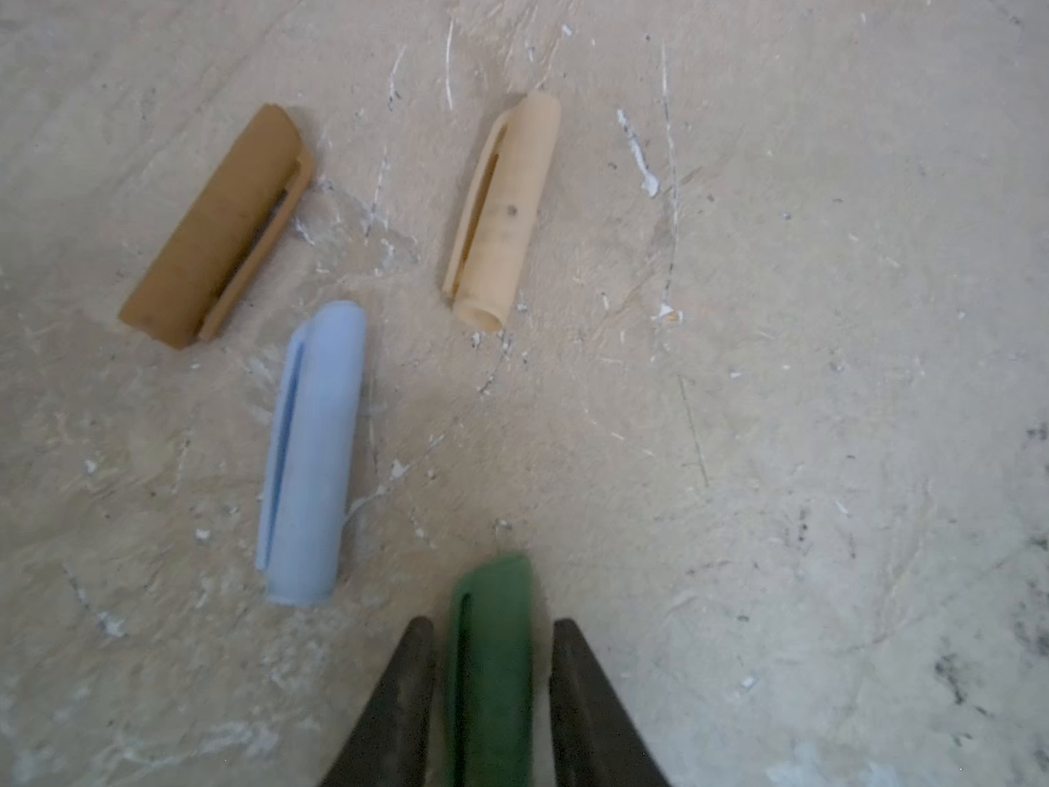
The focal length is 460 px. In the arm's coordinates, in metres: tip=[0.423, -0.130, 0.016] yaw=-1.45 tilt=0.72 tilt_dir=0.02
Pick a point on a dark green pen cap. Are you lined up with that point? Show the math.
Dark green pen cap: pixel (494, 592)
Spot straight below the gripper: (489, 655)
Offset right in the image ≈ 0.000 m
Offset up in the image ≈ 0.012 m
Image right, in the arm's axes = (cos(yaw), sin(yaw)) = (cos(-1.45), sin(-1.45)) = (0.121, -0.993)
Image up, in the arm's axes = (-sin(yaw), cos(yaw)) = (0.993, 0.121)
Move = offset right × image right + offset up × image up = 0.000 × (0.121, -0.993) + 0.012 × (0.993, 0.121) = (0.012, 0.001) m
Goal = tip + move = (0.423, -0.130) + (0.012, 0.001) = (0.435, -0.129) m
Length of the move = √(0.012² + 0.001²) = 0.012 m
Lined up (within 0.02 m)? 0.012 < 0.02, so yes
